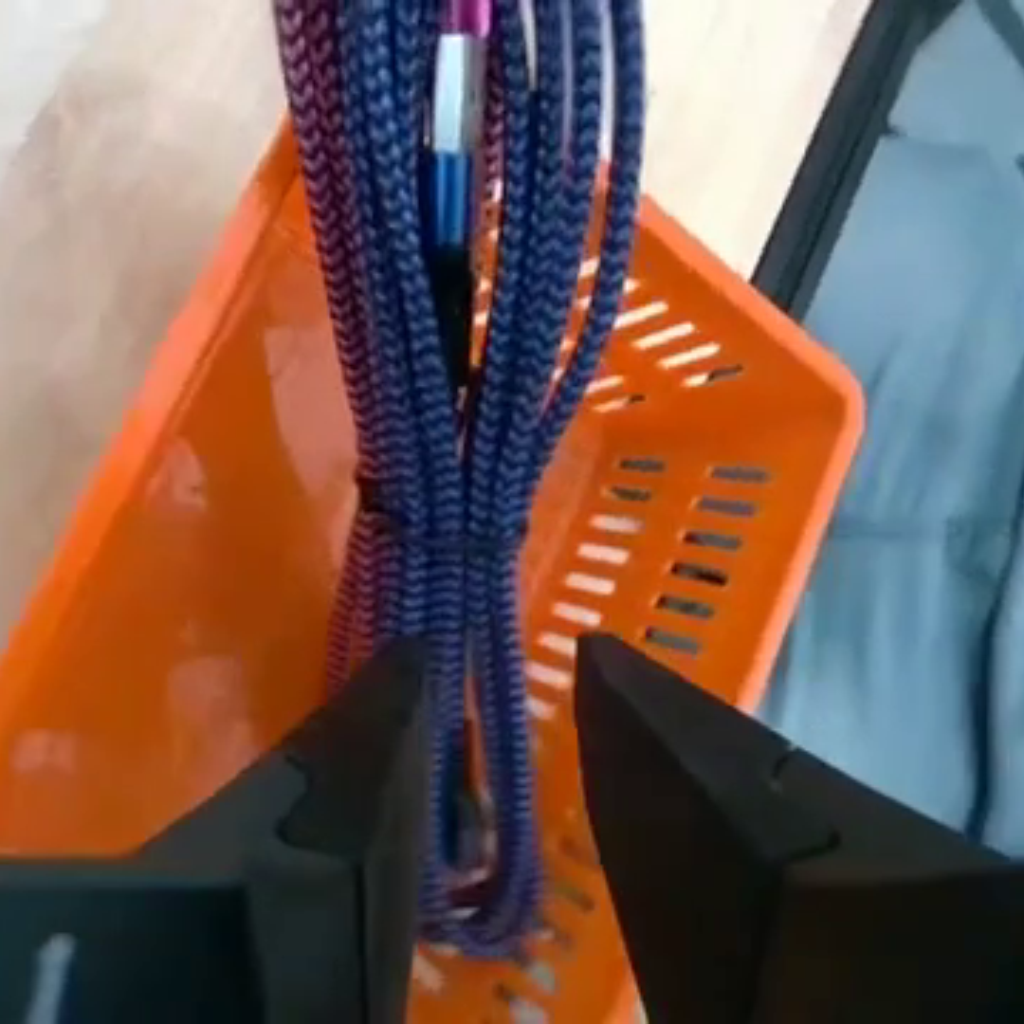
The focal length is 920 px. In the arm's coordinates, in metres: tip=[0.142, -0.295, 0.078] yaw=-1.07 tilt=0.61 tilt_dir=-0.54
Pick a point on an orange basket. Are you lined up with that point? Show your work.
Orange basket: pixel (192, 570)
Spot straight below the gripper: (248, 594)
Offset right in the image ~ -0.011 m
Offset up in the image ~ 0.006 m
Image right, in the arm's axes = (cos(yaw), sin(yaw)) = (cos(-1.07), sin(-1.07)) = (0.480, -0.877)
Image up, in the arm's axes = (-sin(yaw), cos(yaw)) = (0.877, 0.480)
Move = offset right * image right + offset up * image up = -0.011 * (0.480, -0.877) + 0.006 * (0.877, 0.480) = (0.000, 0.013) m
Goal = tip + move = (0.142, -0.295) + (0.000, 0.013) = (0.142, -0.282) m
Length of the move = sqrt(0.000**2 + 0.013**2) = 0.013 m
Lined up (within 0.02 m)? 0.013 < 0.02, so yes
